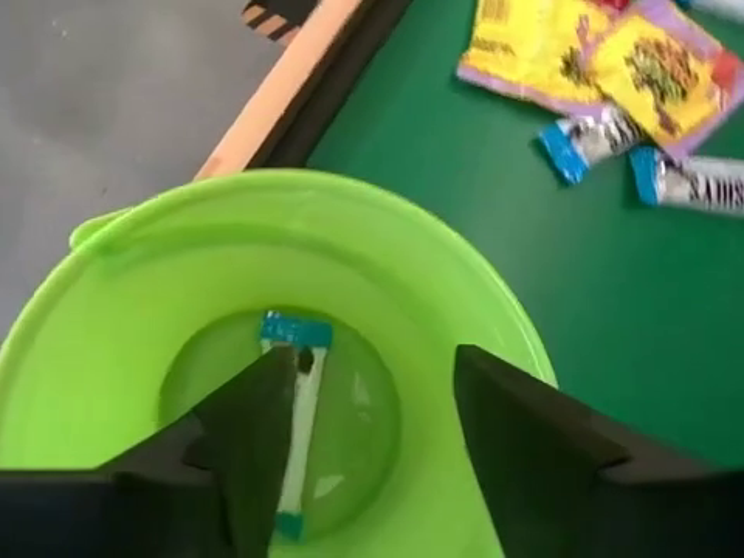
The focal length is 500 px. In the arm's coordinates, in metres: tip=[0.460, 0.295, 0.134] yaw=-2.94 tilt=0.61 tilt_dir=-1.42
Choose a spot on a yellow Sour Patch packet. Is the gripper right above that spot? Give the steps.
Yellow Sour Patch packet: at (667, 72)
Spot straight below the gripper: (349, 397)
Error right in the image ≈ 0.176 m
Error up in the image ≈ 0.171 m
Image right, in the arm's axes = (cos(yaw), sin(yaw)) = (cos(-2.94), sin(-2.94)) = (-0.980, -0.200)
Image up, in the arm's axes = (-sin(yaw), cos(yaw)) = (0.200, -0.980)
Move = error right * image right + error up * image up = 0.176 * (-0.980, -0.200) + 0.171 * (0.200, -0.980) = (-0.138, -0.203) m
Target = tip + move = (0.460, 0.295) + (-0.138, -0.203) = (0.322, 0.092) m
Distance to move = sqrt((-0.138)^2 + (-0.203)^2) = 0.245 m
Lined up (within 0.02 m)? 0.245 >= 0.02, so no
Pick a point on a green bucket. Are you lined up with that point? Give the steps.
Green bucket: at (303, 242)
Spot straight below the gripper: (349, 397)
Error right in the image ≈ -0.020 m
Error up in the image ≈ 0.049 m
Image right, in the arm's axes = (cos(yaw), sin(yaw)) = (cos(-2.94), sin(-2.94)) = (-0.980, -0.200)
Image up, in the arm's axes = (-sin(yaw), cos(yaw)) = (0.200, -0.980)
Move = error right * image right + error up * image up = -0.020 * (-0.980, -0.200) + 0.049 * (0.200, -0.980) = (0.029, -0.044) m
Target = tip + move = (0.460, 0.295) + (0.029, -0.044) = (0.489, 0.251) m
Distance to move = sqrt(0.029^2 + (-0.044)^2) = 0.053 m
Lined up (within 0.02 m)? 0.053 >= 0.02, so no
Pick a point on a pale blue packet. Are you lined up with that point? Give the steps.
Pale blue packet: at (740, 188)
Spot straight below the gripper: (349, 397)
Error right in the image ≈ 0.218 m
Error up in the image ≈ 0.112 m
Image right, in the arm's axes = (cos(yaw), sin(yaw)) = (cos(-2.94), sin(-2.94)) = (-0.980, -0.200)
Image up, in the arm's axes = (-sin(yaw), cos(yaw)) = (0.200, -0.980)
Move = error right * image right + error up * image up = 0.218 * (-0.980, -0.200) + 0.112 * (0.200, -0.980) = (-0.191, -0.153) m
Target = tip + move = (0.460, 0.295) + (-0.191, -0.153) = (0.269, 0.142) m
Distance to move = sqrt((-0.191)^2 + (-0.153)^2) = 0.245 m
Lined up (within 0.02 m)? 0.245 >= 0.02, so no
